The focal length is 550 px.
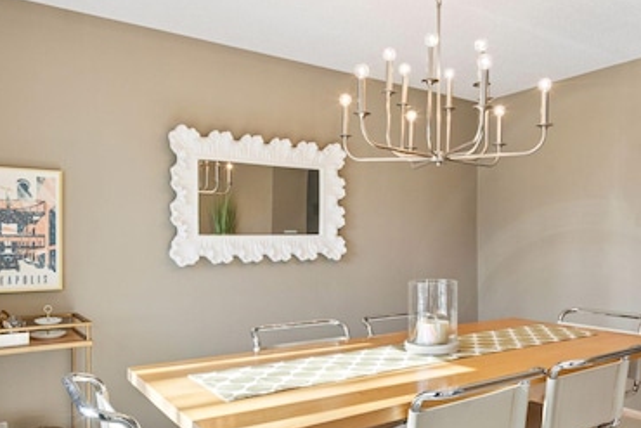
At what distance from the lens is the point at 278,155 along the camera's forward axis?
3.68 meters

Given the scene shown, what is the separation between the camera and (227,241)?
3.49 meters

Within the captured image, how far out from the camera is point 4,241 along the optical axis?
2915 millimetres

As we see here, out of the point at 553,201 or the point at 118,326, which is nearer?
the point at 118,326

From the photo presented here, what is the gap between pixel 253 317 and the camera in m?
3.61

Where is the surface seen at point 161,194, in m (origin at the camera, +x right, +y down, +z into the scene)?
(-0.90, -0.10, 3.34)

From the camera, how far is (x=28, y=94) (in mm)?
3023

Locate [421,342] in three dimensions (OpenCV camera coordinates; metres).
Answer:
(0.43, 0.54, 2.26)

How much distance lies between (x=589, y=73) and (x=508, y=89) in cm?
66

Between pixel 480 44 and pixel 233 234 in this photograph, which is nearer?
pixel 480 44

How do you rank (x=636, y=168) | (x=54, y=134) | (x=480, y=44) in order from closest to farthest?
1. (x=480, y=44)
2. (x=54, y=134)
3. (x=636, y=168)

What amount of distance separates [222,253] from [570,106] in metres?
2.77

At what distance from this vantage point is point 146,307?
327cm

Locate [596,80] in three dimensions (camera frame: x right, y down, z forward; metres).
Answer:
(2.01, -0.97, 3.90)

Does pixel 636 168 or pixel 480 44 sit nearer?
pixel 480 44

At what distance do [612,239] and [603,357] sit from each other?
7.00 feet

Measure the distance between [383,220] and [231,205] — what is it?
1.23 meters

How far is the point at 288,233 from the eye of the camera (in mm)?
3721

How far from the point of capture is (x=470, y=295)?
15.3 ft

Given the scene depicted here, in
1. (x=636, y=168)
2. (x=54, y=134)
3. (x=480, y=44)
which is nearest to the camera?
(x=480, y=44)

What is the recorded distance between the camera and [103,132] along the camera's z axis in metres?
3.19

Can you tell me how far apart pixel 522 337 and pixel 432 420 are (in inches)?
50.4

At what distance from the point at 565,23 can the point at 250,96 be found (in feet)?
6.38
